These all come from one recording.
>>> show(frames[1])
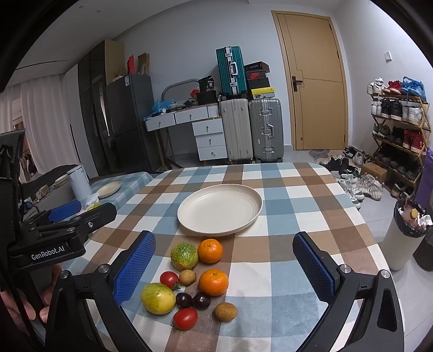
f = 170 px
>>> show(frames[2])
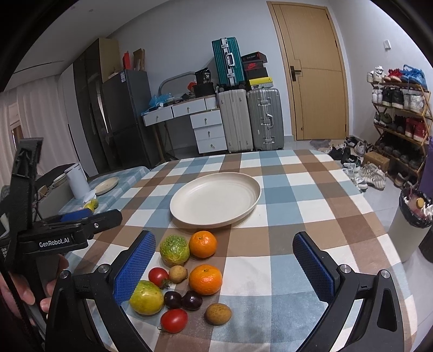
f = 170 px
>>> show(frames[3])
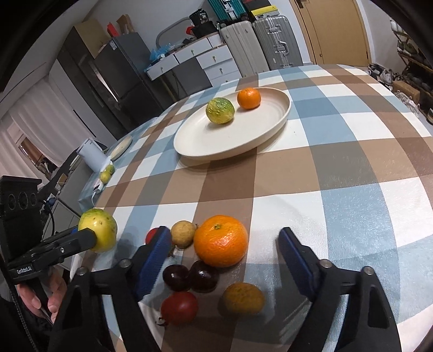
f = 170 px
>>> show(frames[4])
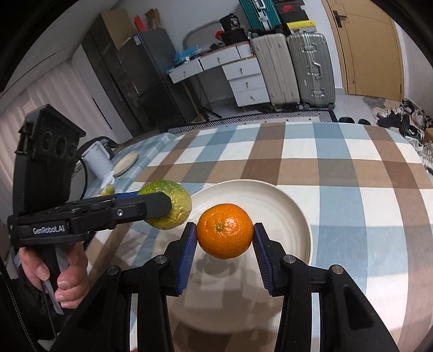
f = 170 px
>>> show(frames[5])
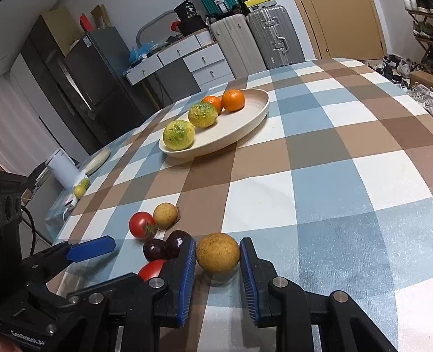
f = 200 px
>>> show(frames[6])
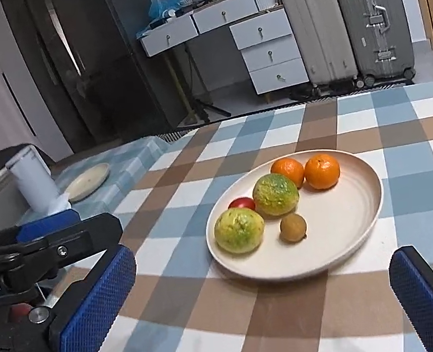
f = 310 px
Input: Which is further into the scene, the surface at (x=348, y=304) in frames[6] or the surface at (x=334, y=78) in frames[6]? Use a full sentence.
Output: Comparing how far the surface at (x=348, y=304) in frames[6] and the surface at (x=334, y=78) in frames[6] are from the camera, the farther is the surface at (x=334, y=78) in frames[6].
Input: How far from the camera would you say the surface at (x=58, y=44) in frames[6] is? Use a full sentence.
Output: The camera sees the surface at (x=58, y=44) in frames[6] at a depth of 221 centimeters.
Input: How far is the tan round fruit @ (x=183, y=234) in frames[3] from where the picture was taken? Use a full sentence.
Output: From the lens, the tan round fruit @ (x=183, y=234) in frames[3] is about 15 centimeters away.
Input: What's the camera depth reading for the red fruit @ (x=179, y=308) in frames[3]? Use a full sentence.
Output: From where the picture was taken, the red fruit @ (x=179, y=308) in frames[3] is about 10 centimeters away.
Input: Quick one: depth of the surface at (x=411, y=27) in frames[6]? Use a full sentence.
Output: From the look of it, the surface at (x=411, y=27) in frames[6] is 172 centimeters from the camera.
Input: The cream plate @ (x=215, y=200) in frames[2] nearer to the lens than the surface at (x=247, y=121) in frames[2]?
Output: yep
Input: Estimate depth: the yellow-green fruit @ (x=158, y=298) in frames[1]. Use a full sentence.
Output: The yellow-green fruit @ (x=158, y=298) in frames[1] appears at a camera distance of 17 centimeters.
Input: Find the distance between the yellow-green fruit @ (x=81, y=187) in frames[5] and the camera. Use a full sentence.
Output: The z-distance from the camera to the yellow-green fruit @ (x=81, y=187) in frames[5] is 69 centimeters.
